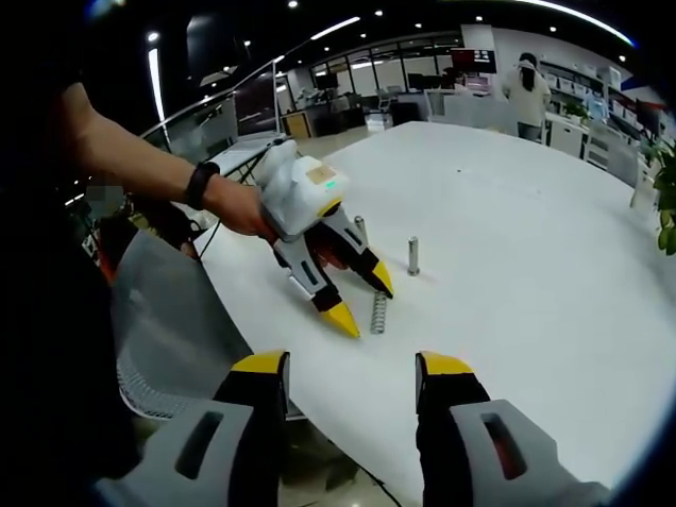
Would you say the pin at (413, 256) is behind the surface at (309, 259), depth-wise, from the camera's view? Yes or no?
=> yes
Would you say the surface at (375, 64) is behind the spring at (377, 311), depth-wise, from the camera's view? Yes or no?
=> yes
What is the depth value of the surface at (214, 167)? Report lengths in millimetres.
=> 247 millimetres
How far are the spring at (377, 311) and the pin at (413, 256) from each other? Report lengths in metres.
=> 0.083 metres
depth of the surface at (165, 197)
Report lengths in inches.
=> 9.4 inches
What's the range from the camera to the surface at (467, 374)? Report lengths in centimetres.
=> 7.6 centimetres
